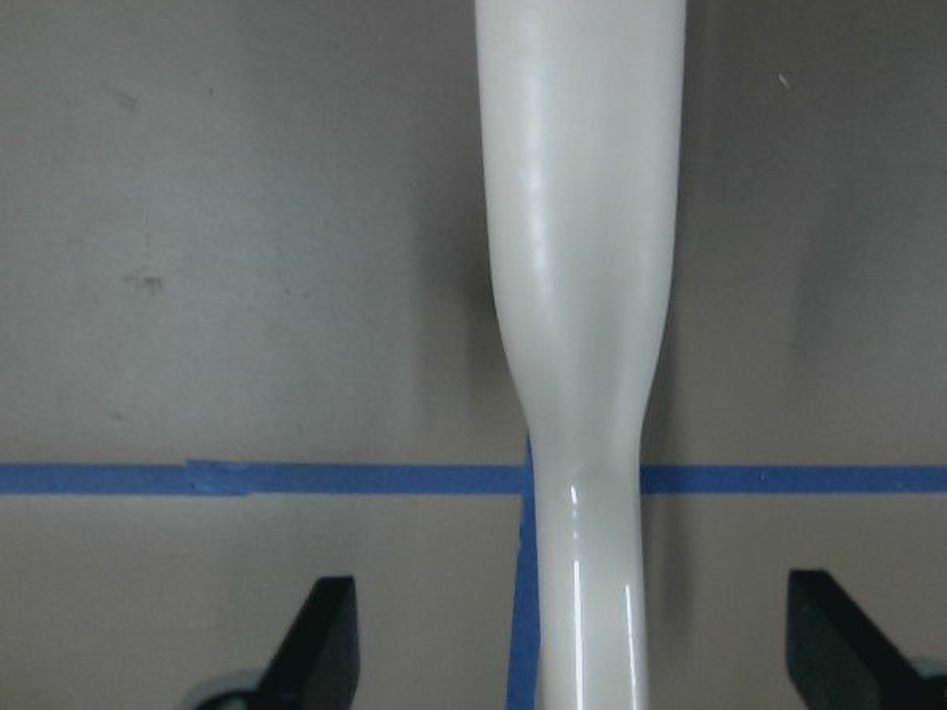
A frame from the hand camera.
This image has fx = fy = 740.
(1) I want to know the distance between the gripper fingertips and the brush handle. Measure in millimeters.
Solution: 117 millimetres
